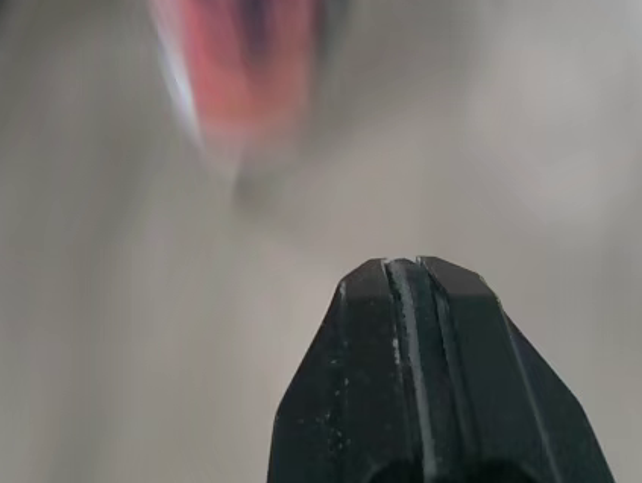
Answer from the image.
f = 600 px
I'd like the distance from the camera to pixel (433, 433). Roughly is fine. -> 2 inches
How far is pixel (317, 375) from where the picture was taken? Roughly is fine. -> 3 inches
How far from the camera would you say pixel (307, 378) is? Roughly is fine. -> 3 inches
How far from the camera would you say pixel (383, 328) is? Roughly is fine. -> 3 inches
